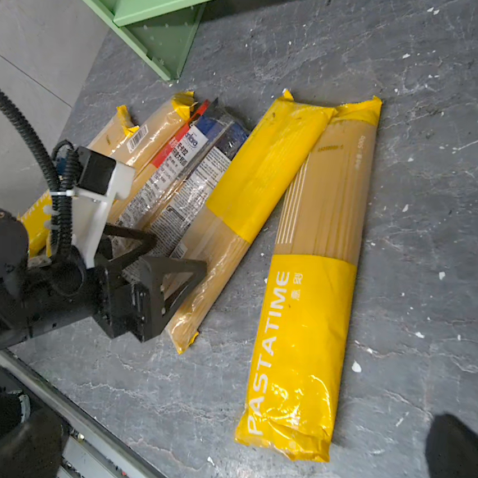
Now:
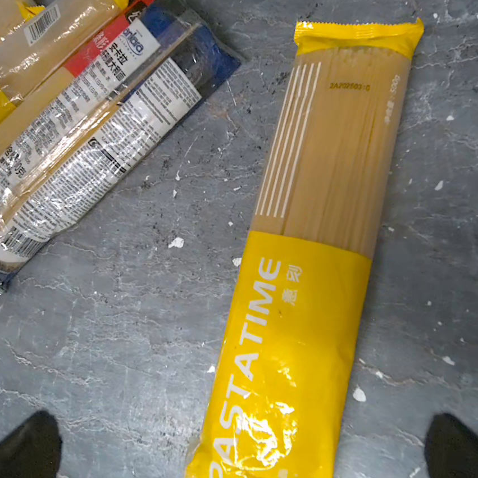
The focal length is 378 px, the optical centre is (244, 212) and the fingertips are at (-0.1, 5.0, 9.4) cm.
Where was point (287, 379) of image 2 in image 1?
[295, 352]
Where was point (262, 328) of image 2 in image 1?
[279, 319]
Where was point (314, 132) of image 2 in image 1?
[308, 182]
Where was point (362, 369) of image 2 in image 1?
[357, 348]
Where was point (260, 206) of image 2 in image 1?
[278, 238]
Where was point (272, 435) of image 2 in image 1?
[286, 392]
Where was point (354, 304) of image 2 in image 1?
[341, 296]
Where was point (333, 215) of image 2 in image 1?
[323, 235]
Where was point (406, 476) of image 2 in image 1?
[393, 425]
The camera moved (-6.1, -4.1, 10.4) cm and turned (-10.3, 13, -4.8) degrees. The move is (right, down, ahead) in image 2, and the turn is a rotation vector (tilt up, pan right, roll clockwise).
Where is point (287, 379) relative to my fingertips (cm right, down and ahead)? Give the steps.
In image 1: (295, 352)
Lens distortion: small
With the camera's turn undone = (295, 352) rotated by (10.3, -13, 4.8) degrees = (200, 279)
Disparity in y = 279 - 379 = -100 px
Pixels from centre = 279 - 212 = 67 px
Depth = (focal length * move down - pixels from centre * move ahead) / disparity = (378 * (-4.1) - 67 * 10.4) / (-100) = (-1549.8 - 696.8) / (-100) = -2246.6 / (-100) = 22.5 cm
Right of the camera ~ 2.6 cm
Down from the camera ~ 9.3 cm
Offset = (right, down, depth) - fingertips = (2.6, 9.3, 22.5) - (-0.1, 5.0, 9.4) = (2.7, 4.3, 13.1) cm
Between the fingers? no
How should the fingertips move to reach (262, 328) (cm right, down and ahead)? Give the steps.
In image 1: (279, 319)
Lens distortion: small
With the camera's turn undone = (279, 319) rotated by (10.3, -13, 4.8) degrees = (187, 248)
Disparity in y = 248 - 328 = -80 px
Pixels from centre = 248 - 212 = 36 px
Depth = (focal length * move down - pixels from centre * move ahead) / disparity = (378 * (-4.1) - 36 * 10.4) / (-80) = (-1549.8 - 374.4) / (-80) = -1924.2 / (-80) = 24.1 cm
Right of the camera ~ 1.1 cm
Down from the camera ~ 6.9 cm
Offset = (right, down, depth) - fingertips = (1.1, 6.9, 24.1) - (-0.1, 5.0, 9.4) = (1.2, 1.9, 14.7) cm
Between the fingers? no
